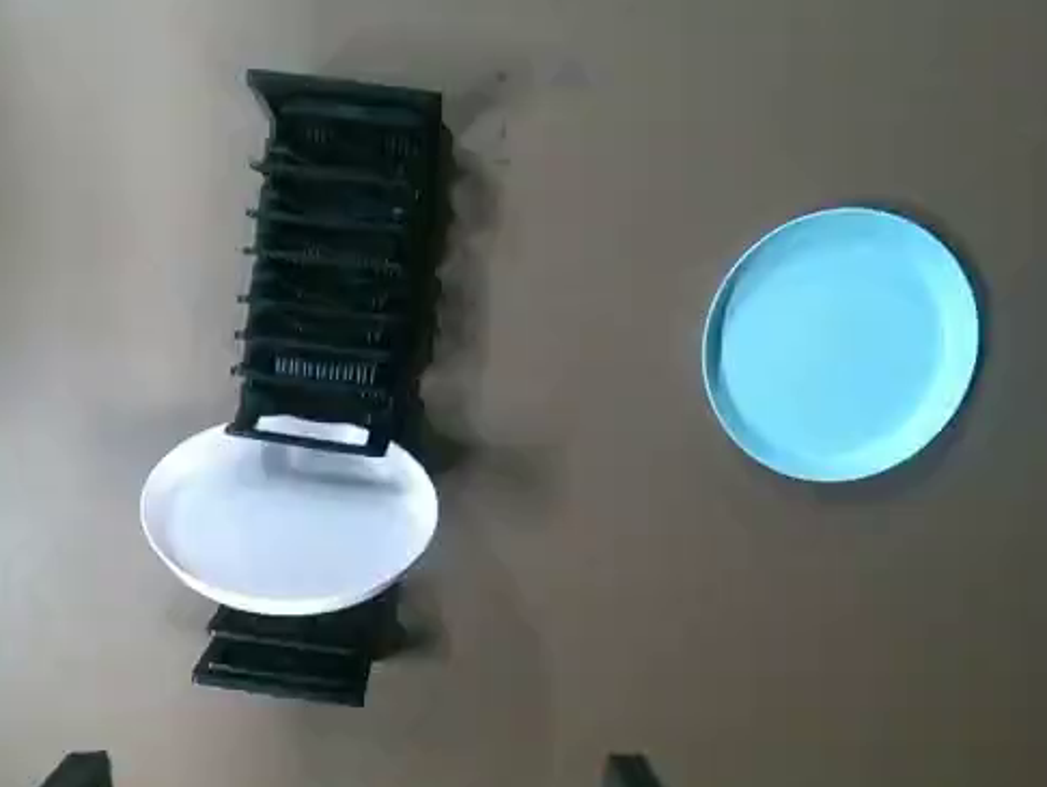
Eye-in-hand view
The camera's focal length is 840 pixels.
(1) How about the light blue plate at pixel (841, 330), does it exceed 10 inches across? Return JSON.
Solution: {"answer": false}
